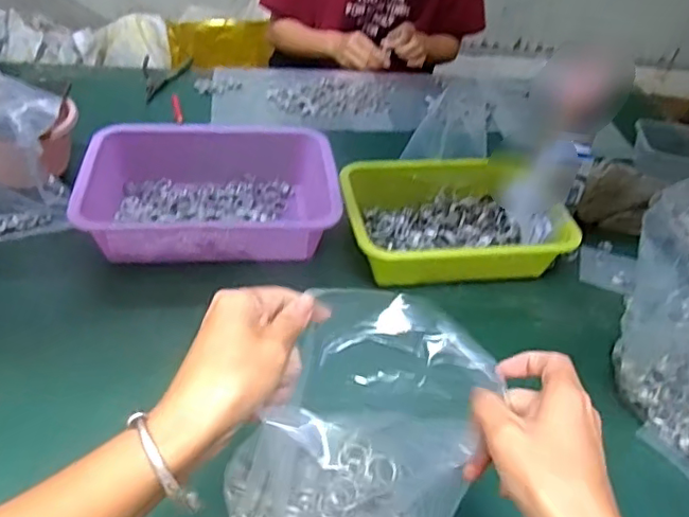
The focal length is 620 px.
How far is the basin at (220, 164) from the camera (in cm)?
78.6
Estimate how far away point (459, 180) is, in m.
0.76
